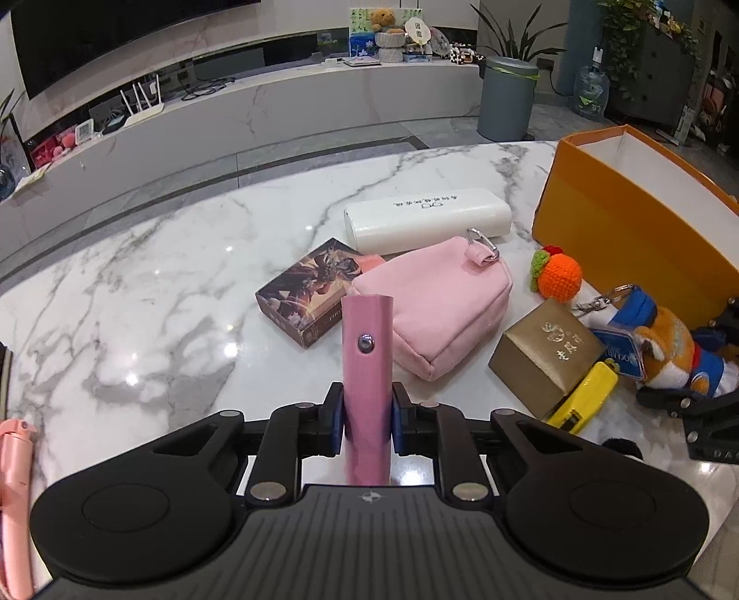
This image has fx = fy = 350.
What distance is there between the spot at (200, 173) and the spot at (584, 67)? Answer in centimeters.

The distance is about 256.0 cm.

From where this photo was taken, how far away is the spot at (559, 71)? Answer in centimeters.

Estimated at 176.0 cm.

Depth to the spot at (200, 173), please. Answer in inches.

About 51.7 in.

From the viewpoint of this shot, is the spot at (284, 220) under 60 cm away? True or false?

true

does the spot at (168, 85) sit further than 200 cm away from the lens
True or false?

false

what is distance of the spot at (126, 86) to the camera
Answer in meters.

Its depth is about 1.084 m.

